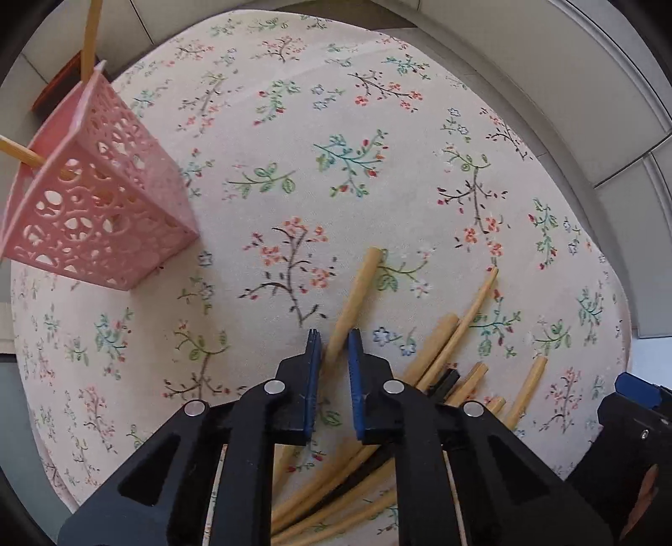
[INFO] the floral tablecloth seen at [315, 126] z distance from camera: 150 mm
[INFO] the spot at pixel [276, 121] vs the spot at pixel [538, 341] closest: the spot at pixel [538, 341]
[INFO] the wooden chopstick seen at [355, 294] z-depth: 128 mm
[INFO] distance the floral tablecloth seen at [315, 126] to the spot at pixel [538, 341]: 203 mm
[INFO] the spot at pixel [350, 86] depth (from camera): 158 mm
